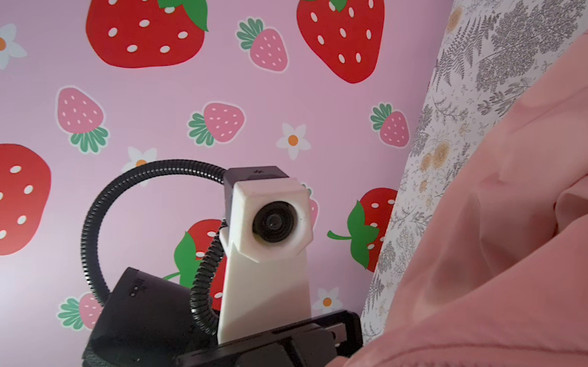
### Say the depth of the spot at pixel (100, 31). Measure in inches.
23.9

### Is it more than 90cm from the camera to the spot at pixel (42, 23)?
no

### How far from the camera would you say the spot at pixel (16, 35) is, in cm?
59.9

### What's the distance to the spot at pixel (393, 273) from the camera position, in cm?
53.8

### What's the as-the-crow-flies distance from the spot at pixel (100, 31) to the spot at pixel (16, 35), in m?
0.112

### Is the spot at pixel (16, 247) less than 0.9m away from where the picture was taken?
yes

